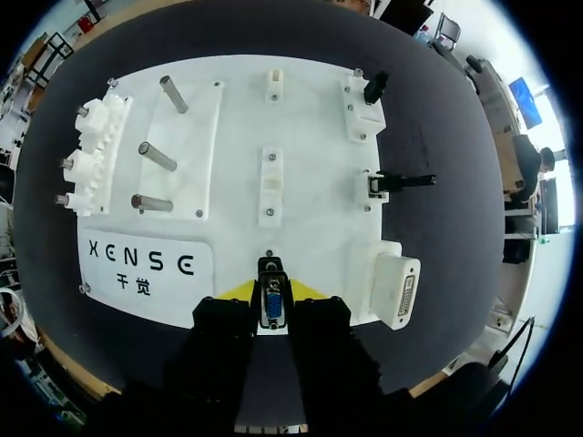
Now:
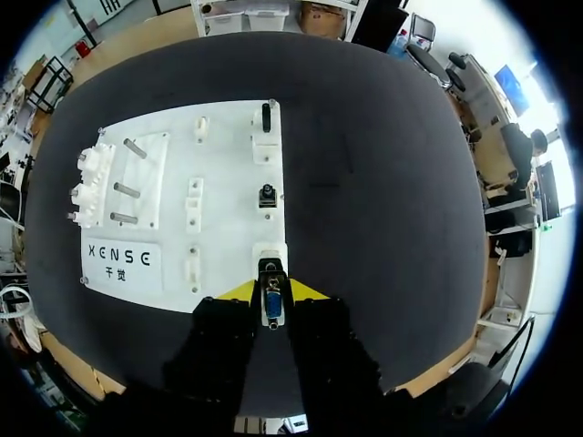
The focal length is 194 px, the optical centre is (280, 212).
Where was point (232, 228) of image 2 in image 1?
[325, 222]
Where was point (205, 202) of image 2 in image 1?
[286, 184]
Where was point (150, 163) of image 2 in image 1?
[194, 121]
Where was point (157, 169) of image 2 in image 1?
[206, 131]
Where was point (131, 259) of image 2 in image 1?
[160, 265]
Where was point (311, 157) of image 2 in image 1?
[397, 144]
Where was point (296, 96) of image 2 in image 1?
[374, 73]
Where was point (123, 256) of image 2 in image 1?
[146, 259]
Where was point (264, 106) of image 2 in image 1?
[384, 75]
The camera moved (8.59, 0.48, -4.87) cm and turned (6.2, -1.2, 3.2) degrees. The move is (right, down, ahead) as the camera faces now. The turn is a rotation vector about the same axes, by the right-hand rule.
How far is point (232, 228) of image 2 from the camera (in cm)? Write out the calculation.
Same point in image 1: (325, 222)
Lens distortion: small
Without the rotation = (325, 222) rotated by (-6.2, 1.2, -3.2) degrees = (331, 241)
Shift in x = 331 - 232 = 99 px
Pixels from centre = 331 - 280 = 51 px
Depth = (focal length * move right - pixels from centre * move ahead) / shift = (194 * 8.59 - 51 * (-4.87)) / 99 = (1666.46 - (-248.37)) / 99 = 1914.83 / 99 = 19.3 cm
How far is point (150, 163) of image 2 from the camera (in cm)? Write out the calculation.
Same point in image 1: (194, 121)
Lens distortion: too large to triangulate
Depth by eye ~ 18.6 cm
